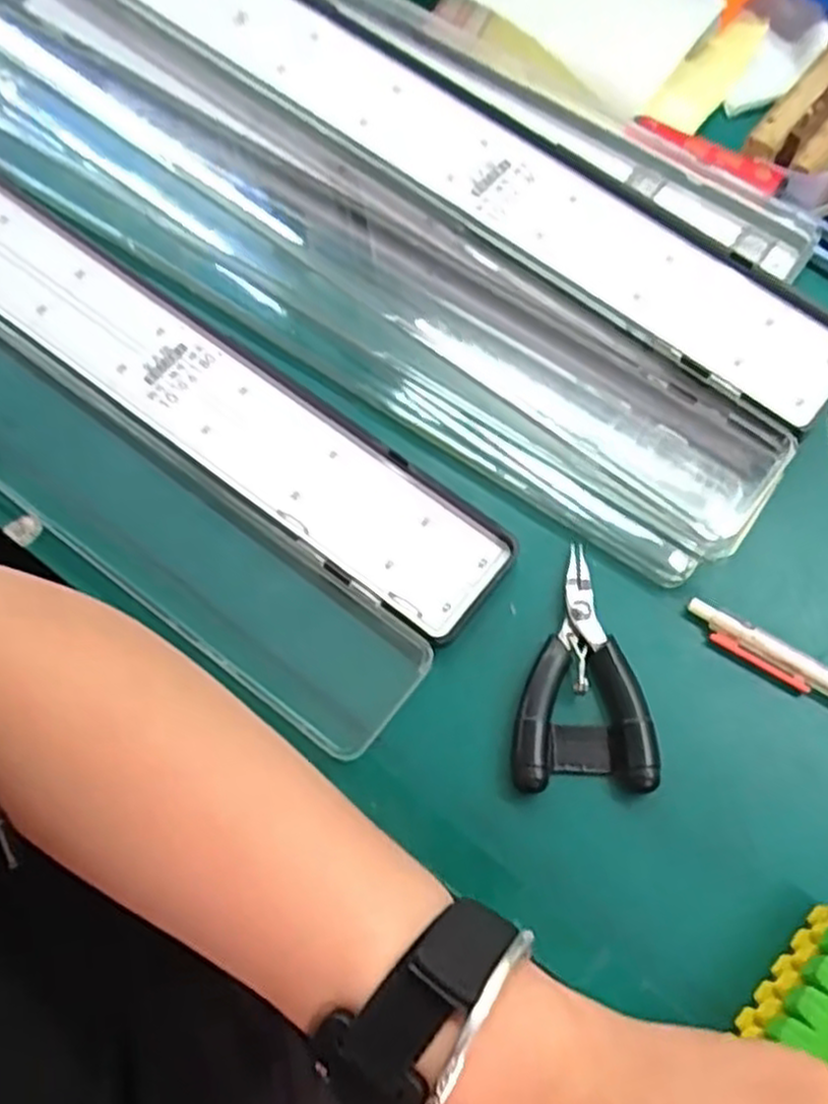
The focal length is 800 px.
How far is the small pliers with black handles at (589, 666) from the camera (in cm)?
30.9
